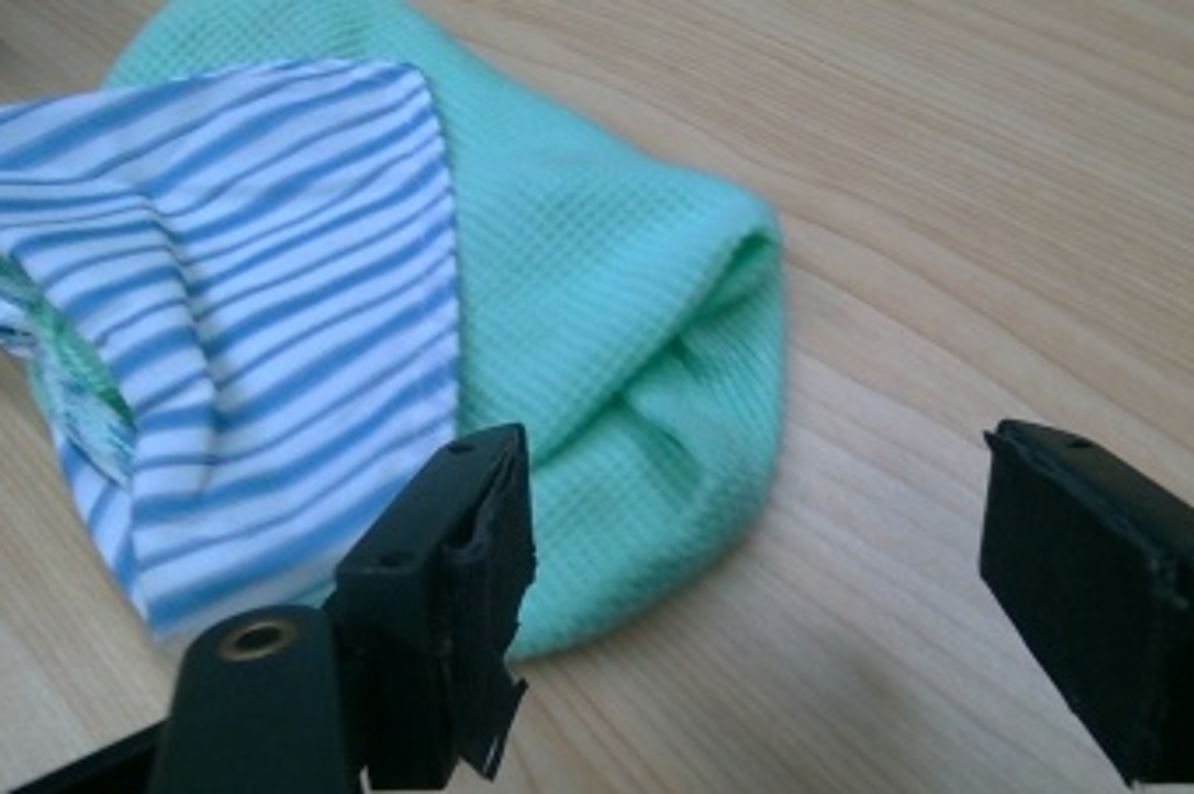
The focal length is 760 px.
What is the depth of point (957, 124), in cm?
19.2
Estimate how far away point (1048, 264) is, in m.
0.169
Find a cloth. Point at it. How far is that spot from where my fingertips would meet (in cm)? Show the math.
Where the fingertips would meet: pixel (752, 463), depth: about 11.2 cm
Cloth: pixel (204, 225), depth: about 15.8 cm
Forward = object depth - fingertip depth = 15.8 - 11.2 = 4.6 cm
Right of the fingertips: about -11.1 cm
Down from the fingertips: about -4.7 cm
Straight-line distance = sqrt(forward^2 + right^2 + down^2) = sqrt(4.6^2 + (-11.1)^2 + (-4.7)^2) = 12.9 cm
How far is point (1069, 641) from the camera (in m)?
0.079
